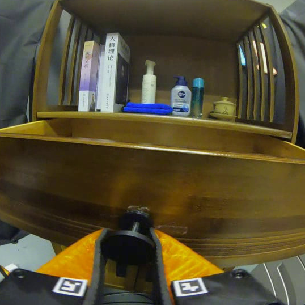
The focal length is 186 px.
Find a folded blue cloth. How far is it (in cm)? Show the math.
Position in the image: (147, 106)
Endpoints: (123, 107), (172, 109)
Apparent size = √((172 − 123)² + (109 − 107)²) = 49 px
Actual size ≈ 13.1 cm
Distance from the camera = focal length × actual size ÷ apparent size = 186 × 13.1 ÷ 49 = 49.7 cm
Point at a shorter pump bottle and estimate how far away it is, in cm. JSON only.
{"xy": [180, 97], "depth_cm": 49.4}
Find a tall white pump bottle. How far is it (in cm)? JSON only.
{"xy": [149, 81], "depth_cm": 50.6}
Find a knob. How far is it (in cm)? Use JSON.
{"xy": [130, 244], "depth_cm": 10.8}
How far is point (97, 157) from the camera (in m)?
0.131
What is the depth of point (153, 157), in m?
0.123
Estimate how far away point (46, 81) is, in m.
0.346
